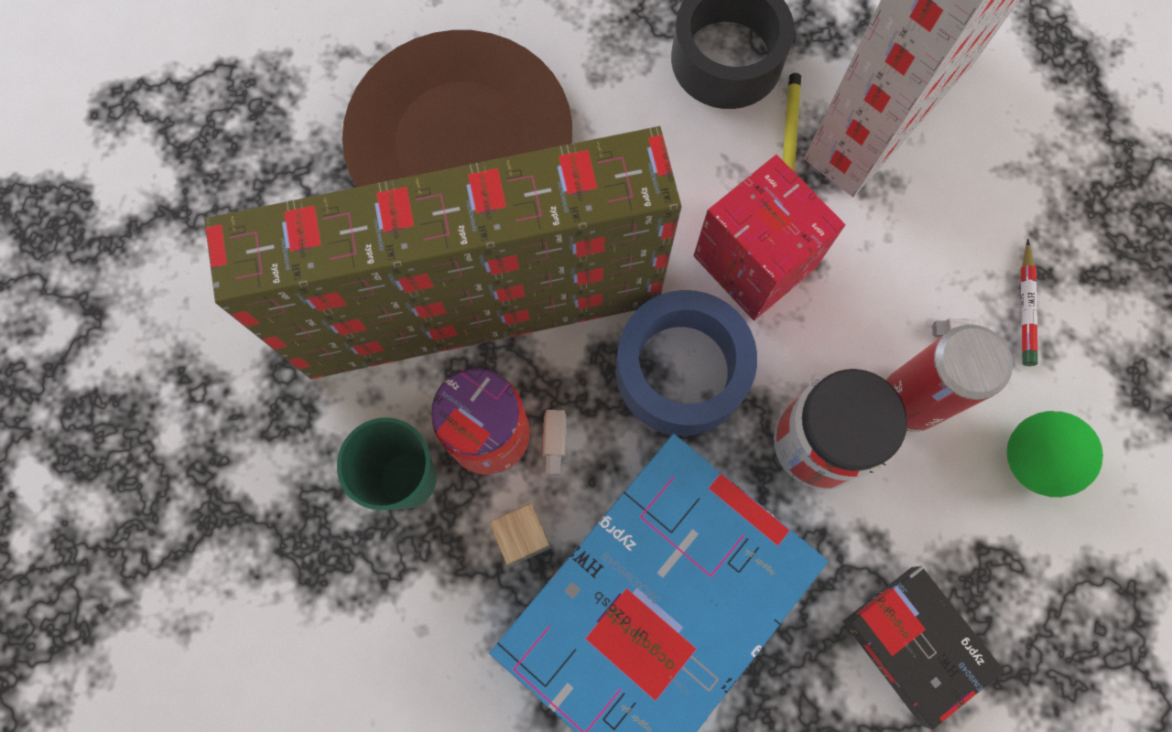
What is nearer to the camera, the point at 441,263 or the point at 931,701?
the point at 441,263

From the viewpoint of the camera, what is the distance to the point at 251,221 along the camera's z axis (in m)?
0.59

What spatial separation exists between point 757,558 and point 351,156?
1.550 feet

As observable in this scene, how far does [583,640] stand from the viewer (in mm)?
669

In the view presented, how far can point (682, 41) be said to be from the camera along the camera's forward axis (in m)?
0.80

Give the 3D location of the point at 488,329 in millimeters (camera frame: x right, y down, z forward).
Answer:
(-78, -29, 749)

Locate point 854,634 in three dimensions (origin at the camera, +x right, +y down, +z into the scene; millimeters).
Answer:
(205, 205, 715)

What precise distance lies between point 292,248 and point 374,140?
10.35 inches

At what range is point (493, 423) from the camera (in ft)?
2.17

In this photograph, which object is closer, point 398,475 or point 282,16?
point 398,475

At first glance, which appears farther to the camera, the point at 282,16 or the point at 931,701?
the point at 282,16

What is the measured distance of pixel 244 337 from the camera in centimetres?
78.2

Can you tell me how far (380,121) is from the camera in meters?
0.82

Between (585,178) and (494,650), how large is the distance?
1.102 ft

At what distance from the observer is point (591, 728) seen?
654 millimetres

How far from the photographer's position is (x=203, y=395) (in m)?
0.77

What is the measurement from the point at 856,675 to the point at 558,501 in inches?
10.40
